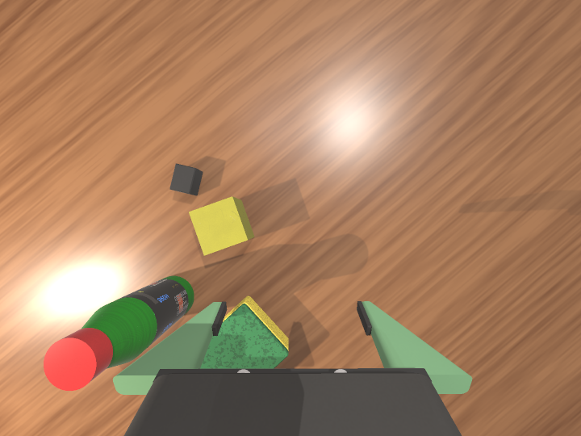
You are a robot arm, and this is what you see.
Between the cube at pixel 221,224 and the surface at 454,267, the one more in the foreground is the cube at pixel 221,224.
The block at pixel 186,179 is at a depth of 24.1 cm.
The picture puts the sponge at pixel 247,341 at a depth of 23.0 cm.
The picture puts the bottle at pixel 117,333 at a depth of 15.8 cm.
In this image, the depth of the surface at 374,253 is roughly 26.2 cm.
